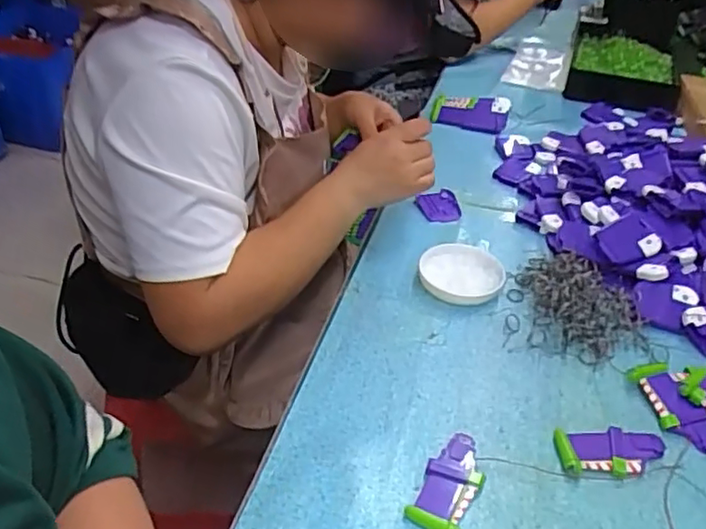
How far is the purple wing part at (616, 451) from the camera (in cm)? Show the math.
Edge pixels: (556, 451), (664, 451)
Real size ≈ 9.0 cm
Size in pixels = 664 − 556 = 108 px
Focal length ≈ 610 px
Distance = focal length × real size ÷ size in pixels = 610 × 9.0 ÷ 108 = 50.8 cm
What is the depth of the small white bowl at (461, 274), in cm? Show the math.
Edge pixels: (418, 275), (506, 275)
Real size ≈ 9.8 cm
Size in pixels = 506 − 418 = 88 px
Distance = focal length × real size ÷ size in pixels = 610 × 9.8 ÷ 88 = 67.9 cm
